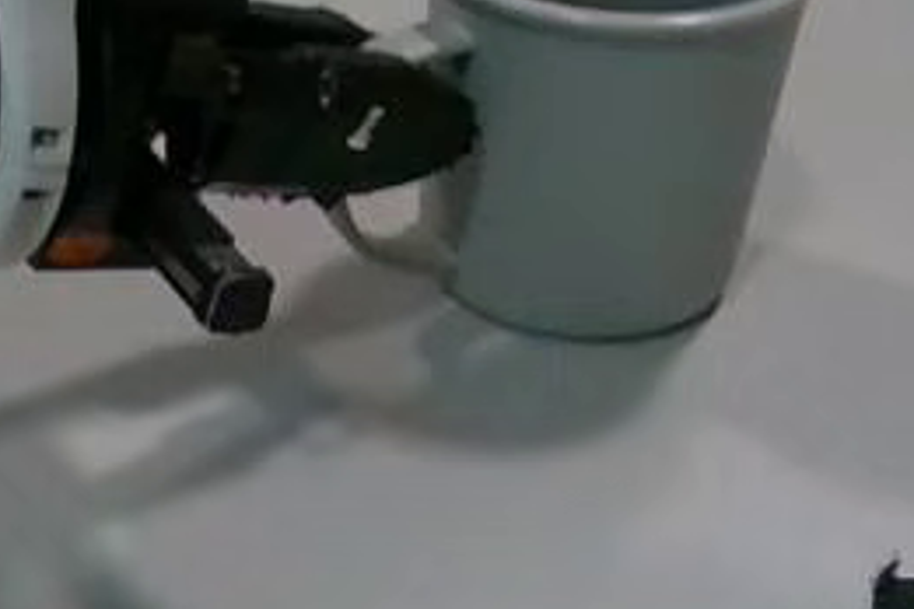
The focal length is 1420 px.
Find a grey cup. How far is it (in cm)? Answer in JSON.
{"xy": [618, 148], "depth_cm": 30.4}
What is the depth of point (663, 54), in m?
0.288
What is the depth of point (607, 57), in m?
0.289
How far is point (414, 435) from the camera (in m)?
0.318
